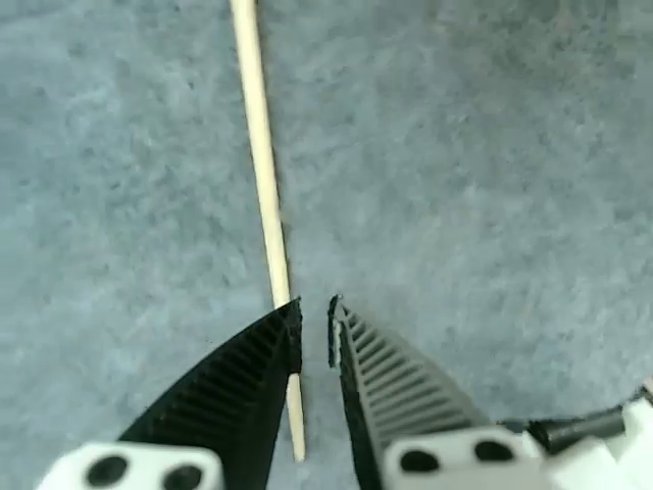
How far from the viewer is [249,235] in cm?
15.4

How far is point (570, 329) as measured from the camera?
0.603 ft

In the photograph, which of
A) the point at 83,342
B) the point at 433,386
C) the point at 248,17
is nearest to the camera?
the point at 433,386

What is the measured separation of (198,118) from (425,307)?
104 mm

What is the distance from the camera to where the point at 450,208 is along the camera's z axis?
15.3cm

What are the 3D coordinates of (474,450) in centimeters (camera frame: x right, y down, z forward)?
(2.5, 3.4, 7.7)

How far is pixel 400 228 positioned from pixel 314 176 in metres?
0.034

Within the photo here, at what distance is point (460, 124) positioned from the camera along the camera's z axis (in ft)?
0.460

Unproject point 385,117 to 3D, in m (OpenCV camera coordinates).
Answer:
(0.018, -0.038, 0.138)

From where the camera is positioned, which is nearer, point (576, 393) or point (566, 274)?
point (566, 274)

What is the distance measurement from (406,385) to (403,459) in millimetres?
20

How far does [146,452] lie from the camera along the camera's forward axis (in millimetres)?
75

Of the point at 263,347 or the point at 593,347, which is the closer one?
the point at 263,347

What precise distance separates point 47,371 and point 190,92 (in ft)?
0.406

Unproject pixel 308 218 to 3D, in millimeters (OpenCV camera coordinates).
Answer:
(-6, -8, 152)

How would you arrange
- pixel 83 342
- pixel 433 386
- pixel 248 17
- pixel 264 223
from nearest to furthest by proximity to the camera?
pixel 433 386 → pixel 248 17 → pixel 264 223 → pixel 83 342

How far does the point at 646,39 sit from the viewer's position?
0.131 meters

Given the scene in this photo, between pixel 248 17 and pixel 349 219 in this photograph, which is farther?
pixel 349 219

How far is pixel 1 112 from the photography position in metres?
0.132

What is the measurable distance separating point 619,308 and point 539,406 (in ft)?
0.190

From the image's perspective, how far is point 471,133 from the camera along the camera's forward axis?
0.465 feet

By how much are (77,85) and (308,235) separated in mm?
80

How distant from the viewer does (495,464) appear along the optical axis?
7.4 cm
